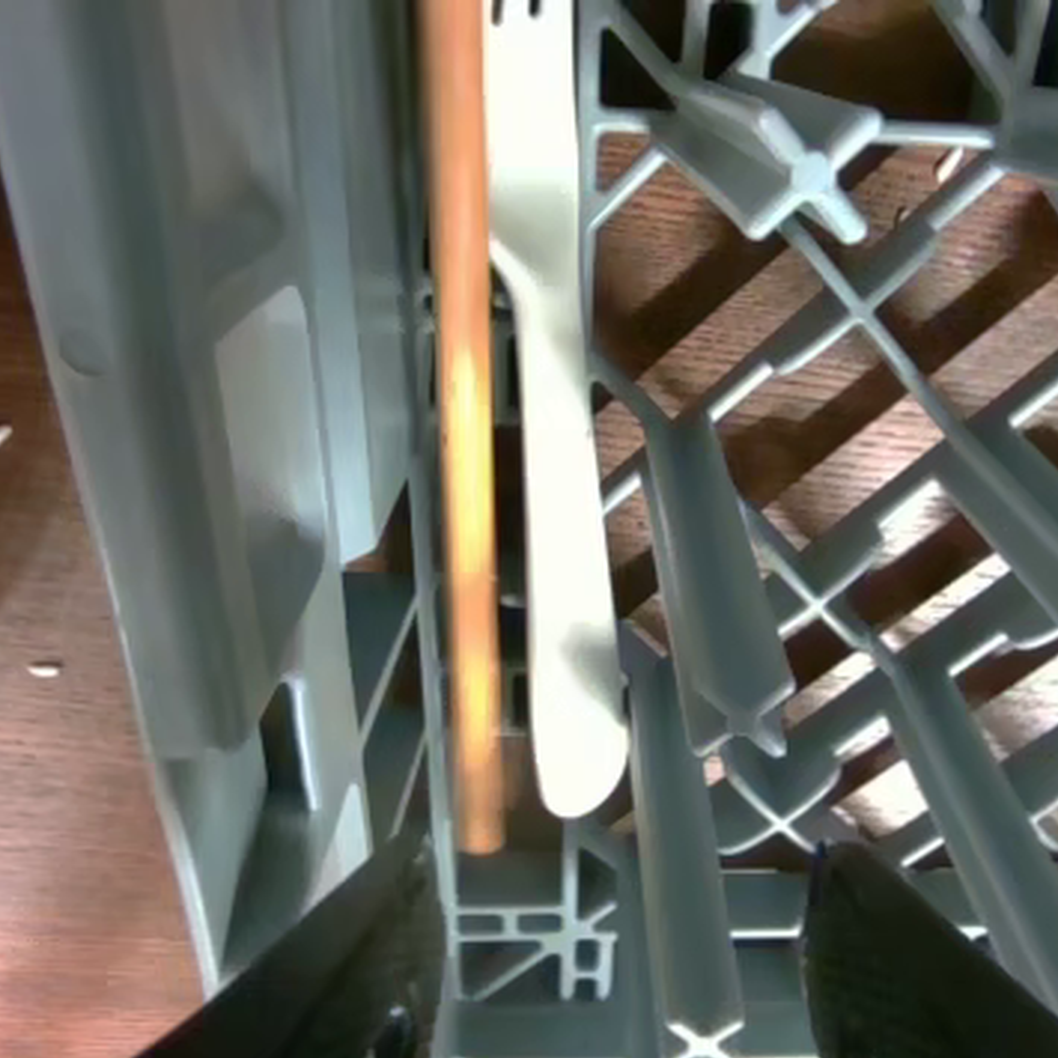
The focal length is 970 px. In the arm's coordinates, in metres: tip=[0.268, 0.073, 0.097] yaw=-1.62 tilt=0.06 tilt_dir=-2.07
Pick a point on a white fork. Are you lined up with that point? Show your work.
White fork: pixel (558, 448)
Where the gripper would land: (599, 537)
Gap right in the picture ≈ -0.006 m
Gap up in the picture ≈ 0.017 m
Picture right, in the arm's axes = (cos(yaw), sin(yaw)) = (cos(-1.62), sin(-1.62)) = (-0.049, -0.999)
Picture up, in the arm's axes = (-sin(yaw), cos(yaw)) = (0.999, -0.049)
Move = gap right × picture right + gap up × picture up = -0.006 × (-0.049, -0.999) + 0.017 × (0.999, -0.049) = (0.017, 0.005) m
New position = tip + move = (0.268, 0.073) + (0.017, 0.005) = (0.285, 0.078) m
Distance to move = √(0.017² + 0.005²) = 0.018 m
Lined up (within 0.02 m)? 0.018 < 0.02, so yes
